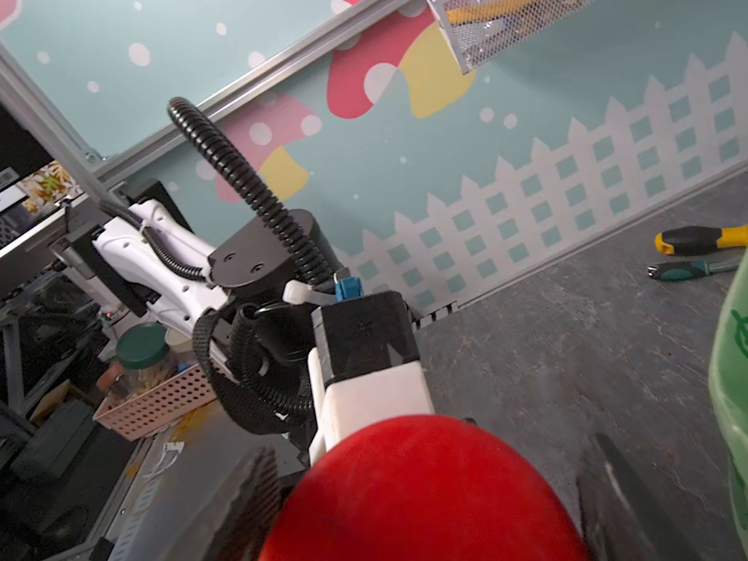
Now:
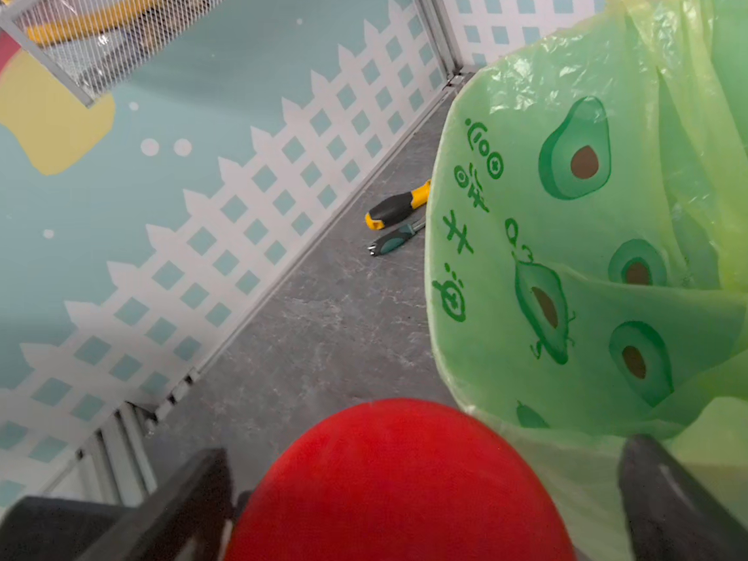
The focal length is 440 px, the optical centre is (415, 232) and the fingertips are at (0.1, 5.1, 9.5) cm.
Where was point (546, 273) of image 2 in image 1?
out of view
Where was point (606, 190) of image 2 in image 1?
out of view
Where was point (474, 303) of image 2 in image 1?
out of view
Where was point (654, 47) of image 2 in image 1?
out of view
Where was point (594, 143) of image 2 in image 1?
out of view
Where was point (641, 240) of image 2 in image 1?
out of view
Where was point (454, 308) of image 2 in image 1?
[747, 345]
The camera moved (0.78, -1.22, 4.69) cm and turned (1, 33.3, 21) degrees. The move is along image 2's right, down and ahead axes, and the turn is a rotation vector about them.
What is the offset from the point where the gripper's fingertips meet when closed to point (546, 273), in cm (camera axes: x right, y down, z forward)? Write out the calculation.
Match in image 1: out of view, so can't triangulate
Depth ≈ 27.5 cm
Right of the camera ≈ 8.2 cm
Down from the camera ≈ 2.4 cm
Offset = (right, down, depth) − fingertips = (8.2, 2.4, 27.5) − (0.1, 5.1, 9.5) = (8.1, -2.7, 18.0) cm
Between the fingers? no
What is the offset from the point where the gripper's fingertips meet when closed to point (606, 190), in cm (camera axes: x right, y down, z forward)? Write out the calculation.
Match in image 1: out of view, so can't triangulate
Depth ≈ 27.6 cm
Right of the camera ≈ 12.1 cm
Down from the camera ≈ -2.5 cm
Offset = (right, down, depth) − fingertips = (12.1, -2.5, 27.6) − (0.1, 5.1, 9.5) = (12.0, -7.6, 18.1) cm
Between the fingers? no
